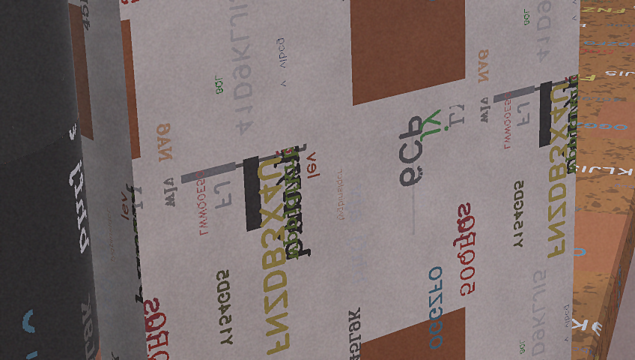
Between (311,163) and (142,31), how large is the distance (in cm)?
6.7

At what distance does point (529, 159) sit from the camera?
455mm

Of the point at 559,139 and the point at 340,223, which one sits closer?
the point at 340,223

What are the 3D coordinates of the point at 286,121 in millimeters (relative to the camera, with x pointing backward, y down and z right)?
(-395, -16, -8)

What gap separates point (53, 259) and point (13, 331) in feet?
0.06

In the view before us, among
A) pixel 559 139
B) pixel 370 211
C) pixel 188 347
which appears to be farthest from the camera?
pixel 559 139

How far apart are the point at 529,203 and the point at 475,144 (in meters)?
0.03

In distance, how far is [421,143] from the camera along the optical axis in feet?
1.40

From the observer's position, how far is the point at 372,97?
41.1 cm

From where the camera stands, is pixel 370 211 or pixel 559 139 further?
pixel 559 139

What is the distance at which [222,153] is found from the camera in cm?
38.5

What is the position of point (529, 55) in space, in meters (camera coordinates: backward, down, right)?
(-0.443, -0.038, 0.064)

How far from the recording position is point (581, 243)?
26.42 inches

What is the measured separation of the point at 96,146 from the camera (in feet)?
1.26

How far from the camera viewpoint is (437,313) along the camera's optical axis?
448mm

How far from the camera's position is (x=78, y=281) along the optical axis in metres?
0.35

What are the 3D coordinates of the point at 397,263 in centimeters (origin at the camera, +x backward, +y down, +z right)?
(-43.3, 2.5, 2.4)

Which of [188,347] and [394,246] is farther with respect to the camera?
[394,246]

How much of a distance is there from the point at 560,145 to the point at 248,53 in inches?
4.93

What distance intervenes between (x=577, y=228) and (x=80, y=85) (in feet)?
1.18

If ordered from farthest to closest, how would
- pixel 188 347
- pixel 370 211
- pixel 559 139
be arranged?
pixel 559 139 > pixel 370 211 > pixel 188 347

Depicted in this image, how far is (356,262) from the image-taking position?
0.42m

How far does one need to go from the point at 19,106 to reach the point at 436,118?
0.15m
